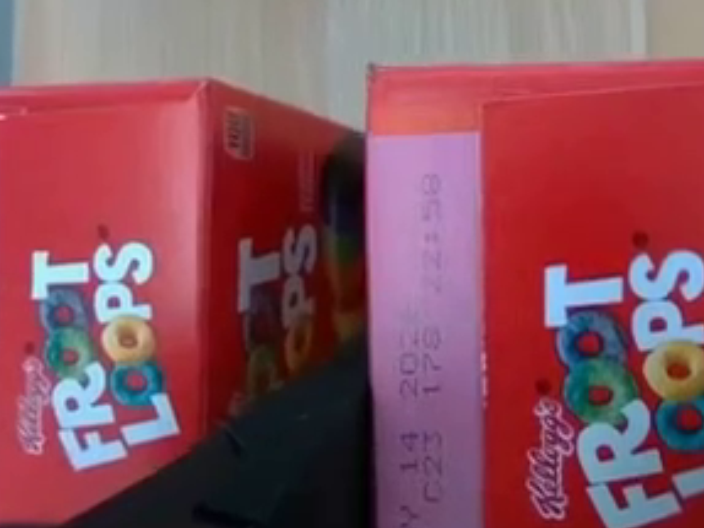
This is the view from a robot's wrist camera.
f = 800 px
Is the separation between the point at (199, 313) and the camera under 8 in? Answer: yep
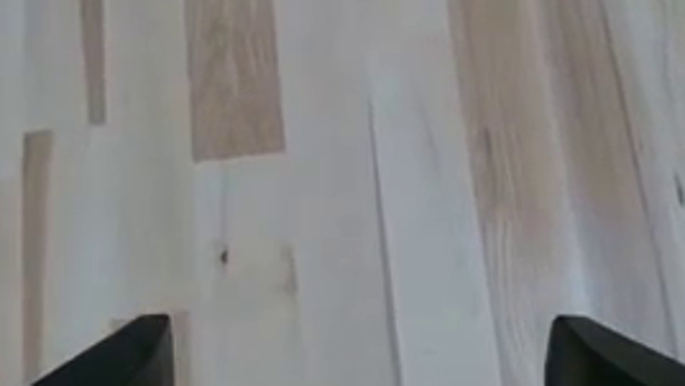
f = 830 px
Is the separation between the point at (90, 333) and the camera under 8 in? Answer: nope
